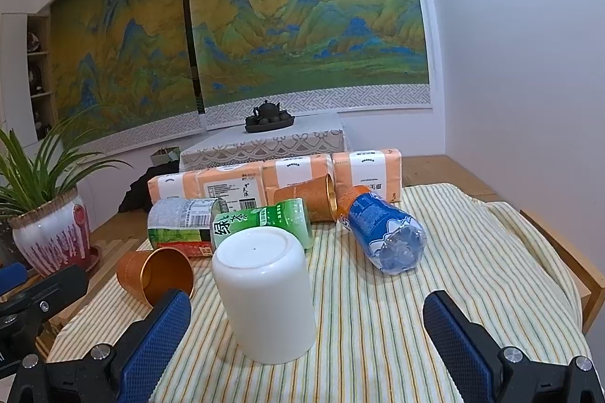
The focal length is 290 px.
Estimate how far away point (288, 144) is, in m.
1.15
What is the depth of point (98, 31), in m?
1.52
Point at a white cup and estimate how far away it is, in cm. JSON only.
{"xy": [265, 296], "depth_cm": 19.1}
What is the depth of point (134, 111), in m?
1.80
